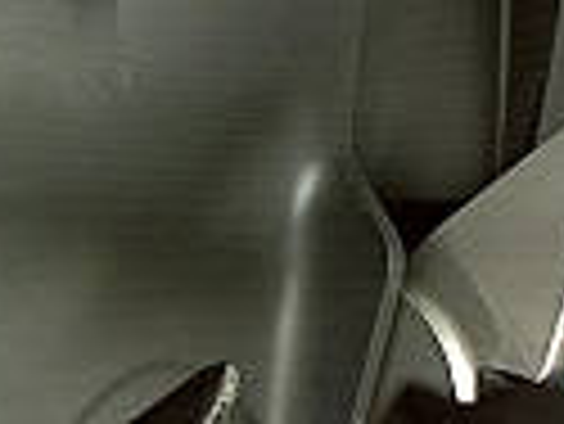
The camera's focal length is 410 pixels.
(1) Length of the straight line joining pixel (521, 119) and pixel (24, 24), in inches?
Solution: about 13.2 inches
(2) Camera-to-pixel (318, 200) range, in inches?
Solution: about 8.1 inches
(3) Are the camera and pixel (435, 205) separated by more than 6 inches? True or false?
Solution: true
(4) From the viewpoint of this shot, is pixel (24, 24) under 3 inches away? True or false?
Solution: false
